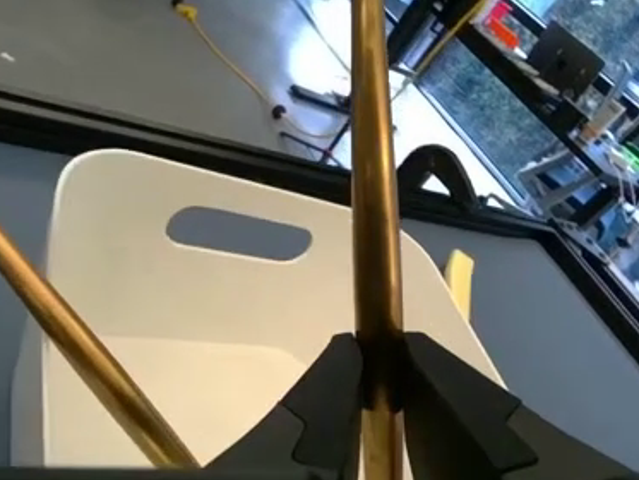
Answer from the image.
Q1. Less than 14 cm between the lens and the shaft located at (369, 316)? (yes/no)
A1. yes

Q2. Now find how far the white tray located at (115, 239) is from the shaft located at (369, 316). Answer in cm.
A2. Straight line: 10.8 cm.

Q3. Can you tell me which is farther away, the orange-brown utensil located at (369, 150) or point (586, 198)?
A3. Probably point (586, 198).

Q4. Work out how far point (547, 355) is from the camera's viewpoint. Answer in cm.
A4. About 39.8 cm from the camera.

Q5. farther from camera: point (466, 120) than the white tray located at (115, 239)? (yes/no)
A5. yes

